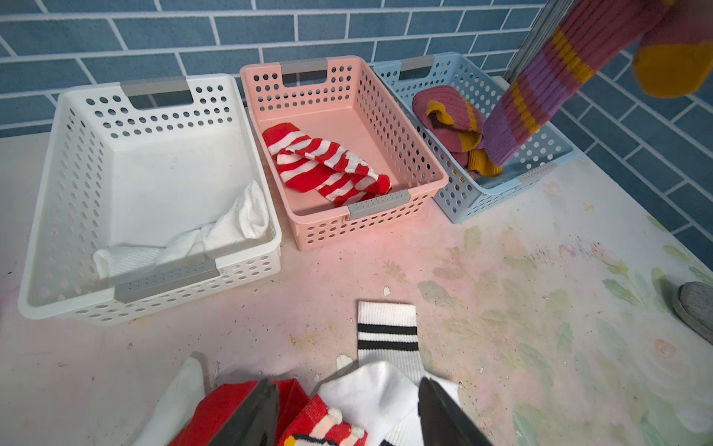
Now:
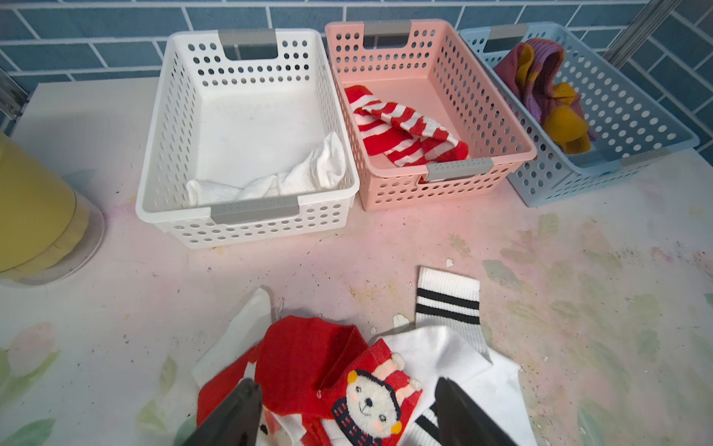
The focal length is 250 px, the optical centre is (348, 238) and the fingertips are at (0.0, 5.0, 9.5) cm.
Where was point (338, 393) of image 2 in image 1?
out of view
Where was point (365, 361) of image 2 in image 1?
[301, 423]
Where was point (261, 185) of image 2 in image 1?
[183, 243]
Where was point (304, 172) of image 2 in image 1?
[230, 223]
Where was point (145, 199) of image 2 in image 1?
[31, 291]
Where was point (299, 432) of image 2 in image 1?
out of view
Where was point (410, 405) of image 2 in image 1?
out of view
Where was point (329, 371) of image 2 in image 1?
[268, 439]
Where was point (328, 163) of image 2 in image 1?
[251, 213]
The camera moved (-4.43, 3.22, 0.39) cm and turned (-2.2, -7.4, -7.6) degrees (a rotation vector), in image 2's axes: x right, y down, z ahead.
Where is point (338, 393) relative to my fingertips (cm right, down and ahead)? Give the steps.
In image 1: out of view, so can't triangulate
Estimated depth ≈ 20.3 cm
Right of the camera ≈ -0.8 cm
Down from the camera ≈ 11.7 cm
From the fingertips = (right, down, depth) - fingertips = (-0.8, 11.7, 20.3) - (0.0, 5.0, 9.5) = (-0.8, 6.7, 10.8) cm
Between the fingers? no
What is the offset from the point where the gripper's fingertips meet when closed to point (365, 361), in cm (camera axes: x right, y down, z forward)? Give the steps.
In image 1: (301, 423)
Lens distortion: small
Corrected for the turn = (301, 423) rotated by (2.2, 7.4, 7.6) degrees = (312, 400)
Shift in x = 312 - 365 = -53 px
Pixels from centre = 312 - 348 = -36 px
Depth = (focal length * move right - pixels from centre * move ahead) / shift = (250 * (-4.43) - (-36) * 0.39) / (-53) = (-1107.5 - (-14.04)) / (-53) = -1093.46 / (-53) = 20.6 cm
Right of the camera ≈ 1.5 cm
Down from the camera ≈ 9.4 cm
From the fingertips = (right, down, depth) - fingertips = (1.5, 9.4, 20.6) - (0.0, 5.0, 9.5) = (1.5, 4.4, 11.1) cm
Between the fingers? no
